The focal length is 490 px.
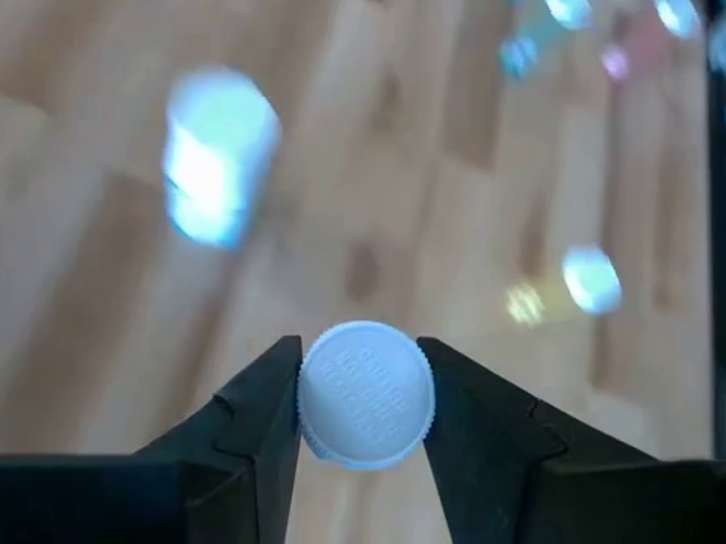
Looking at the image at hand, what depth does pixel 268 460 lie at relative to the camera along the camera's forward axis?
0.205ft

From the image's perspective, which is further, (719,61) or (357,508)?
(719,61)

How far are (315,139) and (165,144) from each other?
0.293 feet

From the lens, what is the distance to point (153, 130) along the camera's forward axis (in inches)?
10.70

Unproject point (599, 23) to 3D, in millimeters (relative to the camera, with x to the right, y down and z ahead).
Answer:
(198, -209, 427)

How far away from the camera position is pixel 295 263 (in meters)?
0.276

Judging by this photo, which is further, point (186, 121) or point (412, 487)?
point (412, 487)

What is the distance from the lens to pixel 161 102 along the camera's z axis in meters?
0.278

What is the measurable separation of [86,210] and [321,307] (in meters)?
0.136

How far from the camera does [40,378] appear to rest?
218 mm

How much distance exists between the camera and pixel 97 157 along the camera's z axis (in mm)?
257

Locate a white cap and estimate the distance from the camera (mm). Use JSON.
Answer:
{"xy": [362, 396], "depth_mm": 86}

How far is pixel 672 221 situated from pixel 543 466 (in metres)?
0.388

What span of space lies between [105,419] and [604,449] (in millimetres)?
225

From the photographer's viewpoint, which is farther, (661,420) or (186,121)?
(661,420)

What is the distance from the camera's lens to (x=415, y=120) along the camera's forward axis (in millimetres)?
334

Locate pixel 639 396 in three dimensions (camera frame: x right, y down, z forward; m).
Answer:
(0.175, 0.079, 0.324)

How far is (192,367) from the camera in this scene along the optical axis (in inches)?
9.52
